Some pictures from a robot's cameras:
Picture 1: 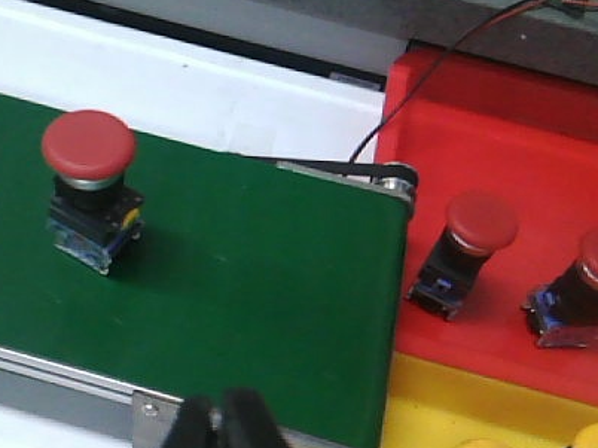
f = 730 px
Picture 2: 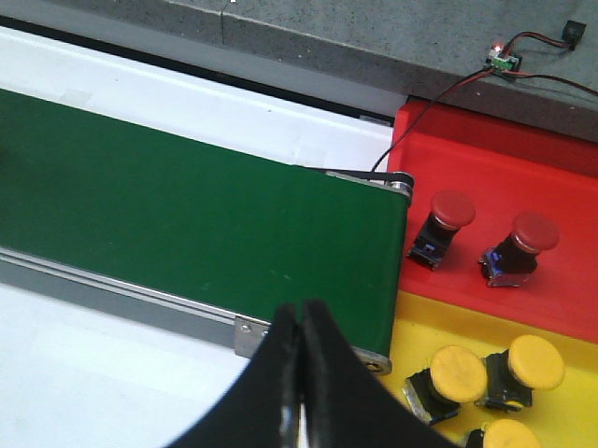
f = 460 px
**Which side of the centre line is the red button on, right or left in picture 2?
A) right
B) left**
A)

